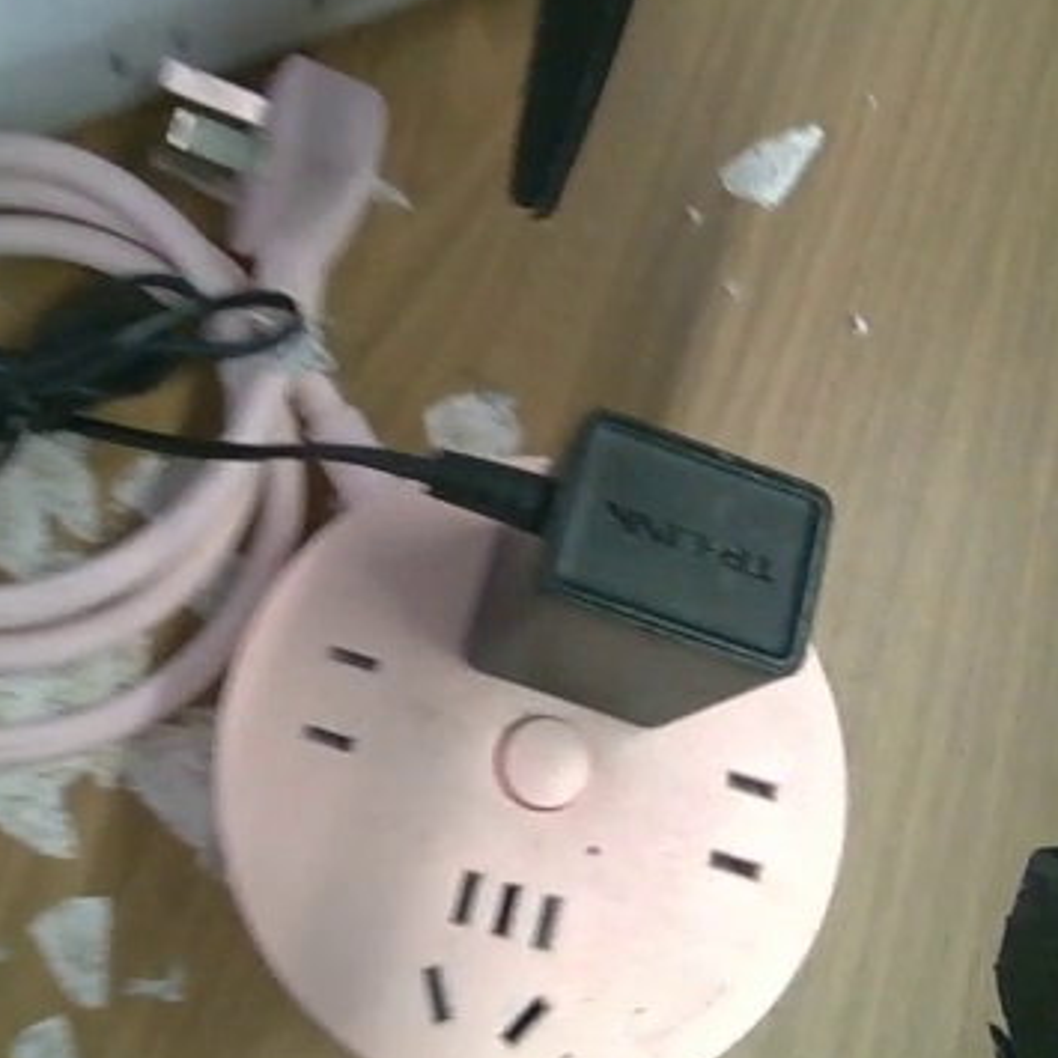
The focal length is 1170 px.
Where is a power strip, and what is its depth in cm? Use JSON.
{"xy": [37, 25], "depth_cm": 20.2}
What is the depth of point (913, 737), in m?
0.22
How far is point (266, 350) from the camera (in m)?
0.19
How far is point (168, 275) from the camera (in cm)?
20.6
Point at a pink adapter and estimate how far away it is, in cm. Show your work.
Position in the image: (540, 901)
Edges: (215, 793), (842, 745)
Span in the image = sqrt((842 - 215)**2 + (793 - 745)**2) = 629 px
Physical span ~ 10.0 cm
Depth = focal length * physical span / span in the image = 1170 * 10.0 / 629 = 18.6 cm
